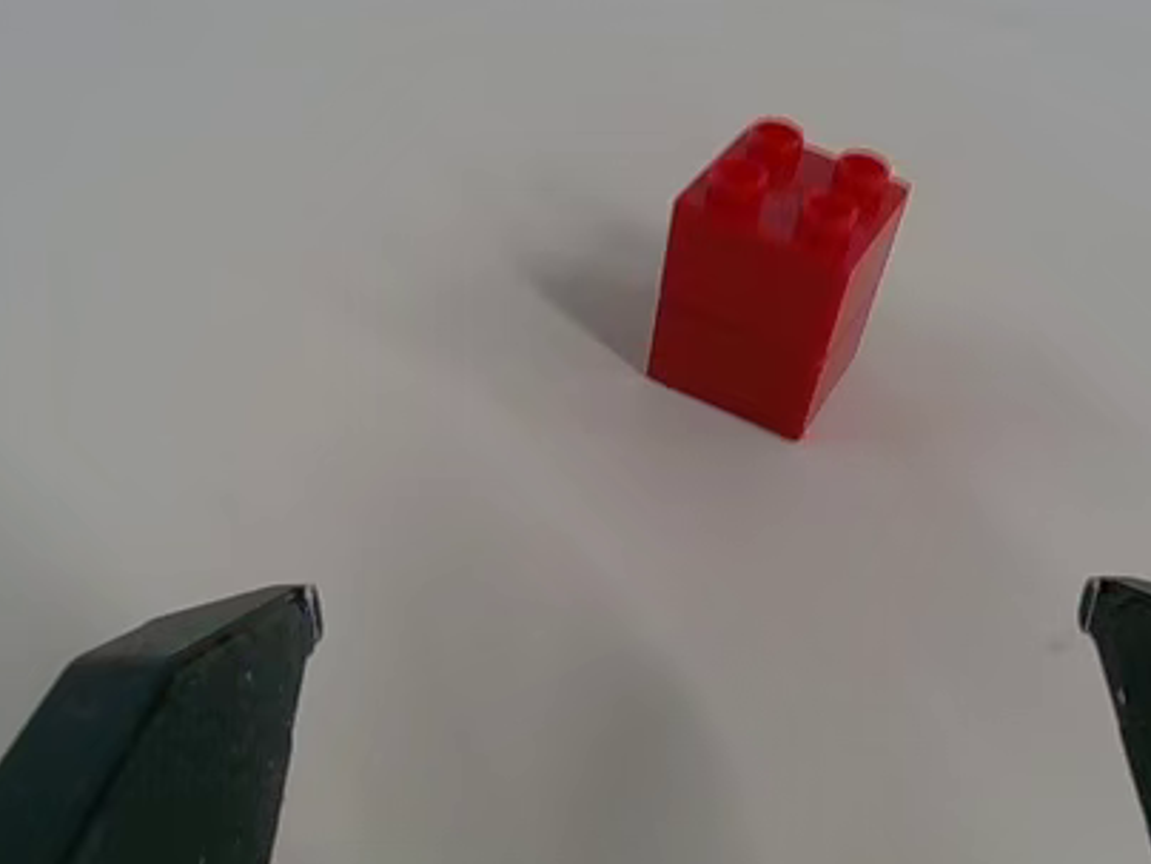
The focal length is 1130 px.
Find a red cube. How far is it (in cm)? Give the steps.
Position in the image: (779, 275)
Endpoints: (713, 406), (817, 146)
Size in pixels = √((817 − 713)² + (406 − 146)²) = 280 px
True size ≈ 4.7 cm
Distance = focal length × true size ÷ size in pixels = 1130 × 4.7 ÷ 280 = 19.0 cm
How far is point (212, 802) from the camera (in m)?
0.08
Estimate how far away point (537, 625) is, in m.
0.17
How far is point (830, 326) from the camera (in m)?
0.18
